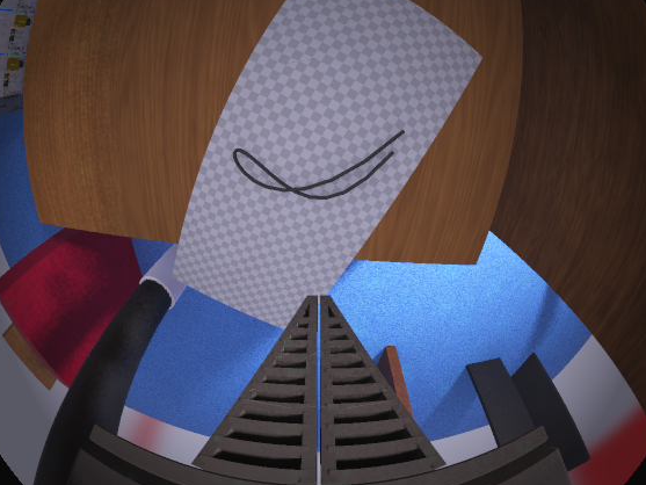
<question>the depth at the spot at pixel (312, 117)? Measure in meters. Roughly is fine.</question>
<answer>0.29 meters</answer>
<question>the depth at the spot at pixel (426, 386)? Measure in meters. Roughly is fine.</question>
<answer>1.88 meters</answer>
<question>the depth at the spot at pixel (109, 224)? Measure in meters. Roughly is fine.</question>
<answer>0.37 meters</answer>
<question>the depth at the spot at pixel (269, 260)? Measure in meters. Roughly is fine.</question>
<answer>0.40 meters</answer>
